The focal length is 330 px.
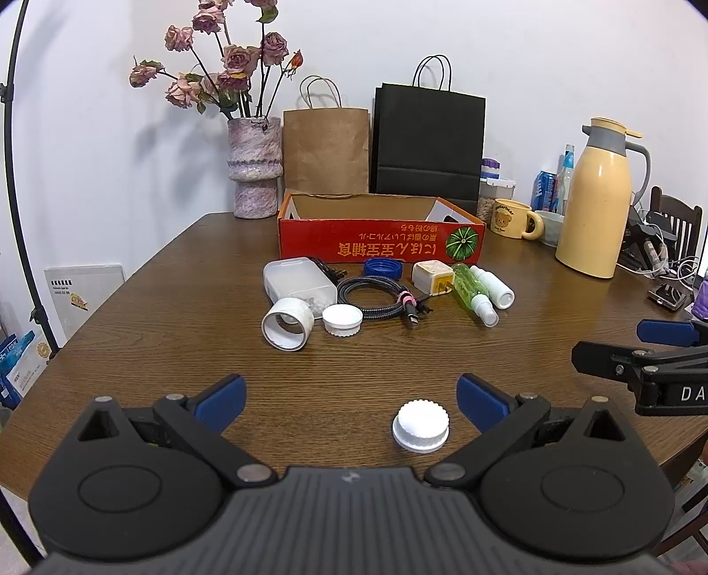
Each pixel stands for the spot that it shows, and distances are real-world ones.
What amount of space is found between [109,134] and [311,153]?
63.5 cm

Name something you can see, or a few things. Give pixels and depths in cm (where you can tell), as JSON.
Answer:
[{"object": "green spray bottle", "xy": [474, 294], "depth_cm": 38.0}, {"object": "coiled braided cable", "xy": [381, 299]}, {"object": "blue cap", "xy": [383, 268], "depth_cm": 45.9}, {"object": "cream charger plug", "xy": [434, 277], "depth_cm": 40.8}, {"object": "white ribbed cap", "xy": [421, 426], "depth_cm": 21.1}, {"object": "red cardboard box", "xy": [381, 241], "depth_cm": 49.6}]

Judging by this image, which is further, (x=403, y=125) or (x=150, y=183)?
(x=150, y=183)

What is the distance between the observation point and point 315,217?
0.694m

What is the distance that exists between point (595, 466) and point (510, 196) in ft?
2.781

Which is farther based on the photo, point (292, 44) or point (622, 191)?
point (292, 44)

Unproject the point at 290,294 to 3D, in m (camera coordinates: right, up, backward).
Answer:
(-0.064, 0.000, -0.338)

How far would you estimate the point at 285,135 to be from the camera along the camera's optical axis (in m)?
0.730

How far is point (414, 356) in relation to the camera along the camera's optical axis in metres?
0.308

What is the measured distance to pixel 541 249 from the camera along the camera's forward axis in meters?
0.653

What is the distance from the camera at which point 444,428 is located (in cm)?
21.1

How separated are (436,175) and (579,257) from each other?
0.373m

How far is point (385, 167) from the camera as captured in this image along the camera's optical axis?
71.2 centimetres

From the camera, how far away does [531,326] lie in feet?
1.186

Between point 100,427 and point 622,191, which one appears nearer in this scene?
point 100,427

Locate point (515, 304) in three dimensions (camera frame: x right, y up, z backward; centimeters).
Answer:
(22.3, -1.3, -41.2)

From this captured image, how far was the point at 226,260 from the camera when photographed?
0.510 meters

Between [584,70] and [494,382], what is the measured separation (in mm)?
1087
